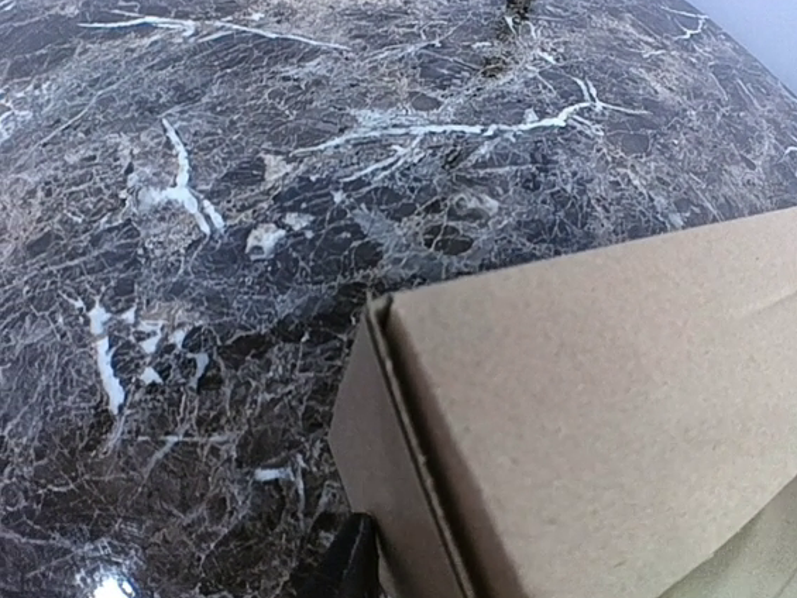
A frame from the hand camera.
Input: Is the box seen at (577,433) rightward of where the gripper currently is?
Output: yes
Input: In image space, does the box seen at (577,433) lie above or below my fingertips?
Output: above
